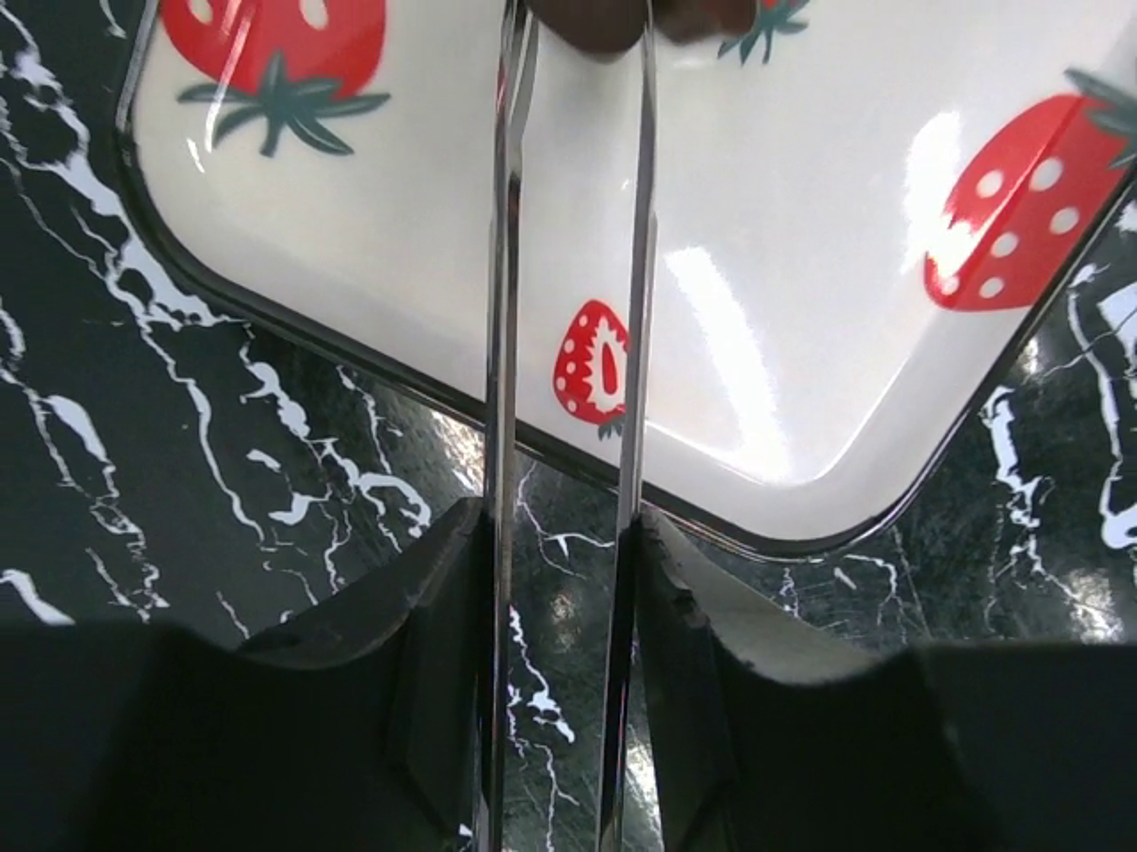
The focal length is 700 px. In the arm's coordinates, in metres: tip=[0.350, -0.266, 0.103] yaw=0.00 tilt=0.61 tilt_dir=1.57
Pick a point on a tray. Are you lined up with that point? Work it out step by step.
Tray: pixel (890, 173)
Where the gripper would land, going straight down: (564, 432)
Gap right in the image ≈ 0.096 m
Gap up in the image ≈ 0.081 m
Image right, in the arm's axes = (cos(yaw), sin(yaw)) = (cos(0.00), sin(0.00)) = (1.000, 0.000)
Image up, in the arm's axes = (-sin(yaw), cos(yaw)) = (0.000, 1.000)
Move = gap right × image right + gap up × image up = 0.096 × (1.000, 0.000) + 0.081 × (0.000, 1.000) = (0.096, 0.081) m
Target = tip + move = (0.350, -0.266) + (0.096, 0.081) = (0.446, -0.185) m
Length of the move = √(0.096² + 0.081²) = 0.126 m
Lined up (within 0.02 m)? 0.126 ≥ 0.02, so no
